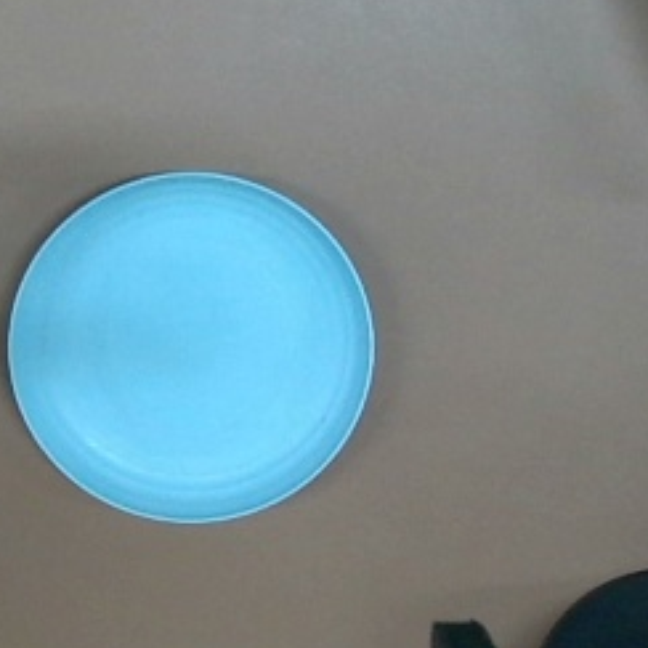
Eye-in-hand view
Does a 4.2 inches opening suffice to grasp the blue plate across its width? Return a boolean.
False
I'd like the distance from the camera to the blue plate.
Approximately 22.7 inches.
